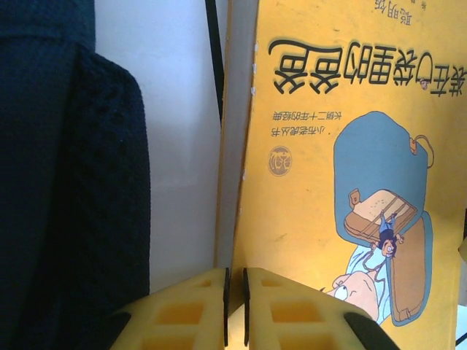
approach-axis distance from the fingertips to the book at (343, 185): 27 millimetres.
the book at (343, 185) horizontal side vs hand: Right.
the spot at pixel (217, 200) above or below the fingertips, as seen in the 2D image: Above.
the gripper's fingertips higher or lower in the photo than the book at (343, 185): Lower.
